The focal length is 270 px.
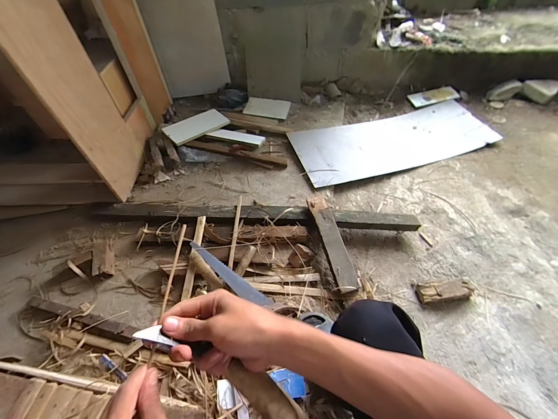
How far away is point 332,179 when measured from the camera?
114.5 cm

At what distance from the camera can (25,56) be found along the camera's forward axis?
668 mm

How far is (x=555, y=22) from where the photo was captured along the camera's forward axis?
4.774 ft

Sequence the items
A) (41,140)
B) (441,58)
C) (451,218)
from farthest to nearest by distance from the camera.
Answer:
(441,58)
(41,140)
(451,218)

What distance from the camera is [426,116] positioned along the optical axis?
1421 millimetres

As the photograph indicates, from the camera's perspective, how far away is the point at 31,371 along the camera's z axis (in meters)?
0.390

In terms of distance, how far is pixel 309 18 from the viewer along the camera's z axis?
1.341 metres

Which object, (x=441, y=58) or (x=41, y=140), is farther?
(x=441, y=58)

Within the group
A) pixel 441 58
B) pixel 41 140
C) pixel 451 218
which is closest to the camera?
pixel 451 218

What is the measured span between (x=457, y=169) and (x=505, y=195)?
0.206 m

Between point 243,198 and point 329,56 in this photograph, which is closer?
point 243,198

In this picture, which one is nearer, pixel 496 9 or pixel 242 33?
pixel 242 33

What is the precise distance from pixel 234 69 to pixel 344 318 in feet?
4.815

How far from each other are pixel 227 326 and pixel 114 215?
0.963m

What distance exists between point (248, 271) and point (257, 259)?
0.050m

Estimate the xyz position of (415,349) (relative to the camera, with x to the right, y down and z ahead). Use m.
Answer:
(0.177, 0.181, 0.347)

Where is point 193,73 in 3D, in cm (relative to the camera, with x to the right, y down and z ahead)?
(-45.7, -72.9, 143.1)

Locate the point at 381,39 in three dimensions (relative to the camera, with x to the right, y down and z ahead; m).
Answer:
(0.550, -0.914, 1.436)

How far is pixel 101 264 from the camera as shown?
0.875m

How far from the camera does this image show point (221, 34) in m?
1.351

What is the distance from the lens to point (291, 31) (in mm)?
1380

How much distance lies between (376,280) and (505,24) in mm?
1642

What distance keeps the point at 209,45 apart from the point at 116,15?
16.49 inches
